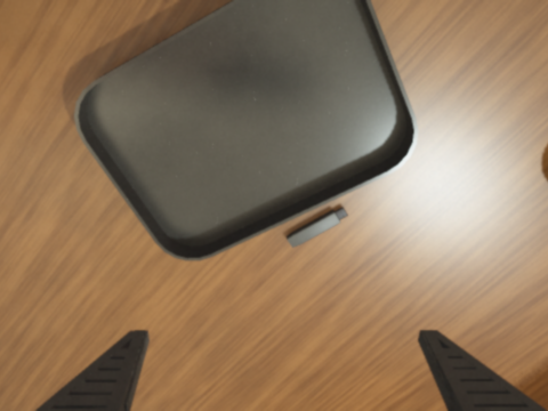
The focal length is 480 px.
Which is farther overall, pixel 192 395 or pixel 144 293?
pixel 192 395

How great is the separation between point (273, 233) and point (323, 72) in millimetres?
121

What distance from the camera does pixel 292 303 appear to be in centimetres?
38.1

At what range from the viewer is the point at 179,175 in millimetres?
326

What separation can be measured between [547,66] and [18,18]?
1.078 ft

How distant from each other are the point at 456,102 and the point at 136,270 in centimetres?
25.7

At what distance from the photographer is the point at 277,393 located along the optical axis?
0.424m

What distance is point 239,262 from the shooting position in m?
0.362

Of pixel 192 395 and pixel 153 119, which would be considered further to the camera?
pixel 192 395

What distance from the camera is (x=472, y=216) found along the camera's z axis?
35.4 cm

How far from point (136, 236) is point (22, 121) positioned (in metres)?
0.109

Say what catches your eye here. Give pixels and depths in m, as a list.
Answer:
- tray (249, 120): 0.311 m
- plug (316, 226): 0.345 m

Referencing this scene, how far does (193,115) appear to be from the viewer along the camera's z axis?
0.308 metres

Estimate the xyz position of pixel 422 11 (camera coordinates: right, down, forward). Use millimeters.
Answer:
(90, -117, 291)

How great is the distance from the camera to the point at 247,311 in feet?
1.255

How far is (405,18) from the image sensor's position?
29.2 centimetres

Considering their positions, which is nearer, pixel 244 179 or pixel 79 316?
pixel 244 179

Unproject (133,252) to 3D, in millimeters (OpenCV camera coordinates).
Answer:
(-106, 36, 354)
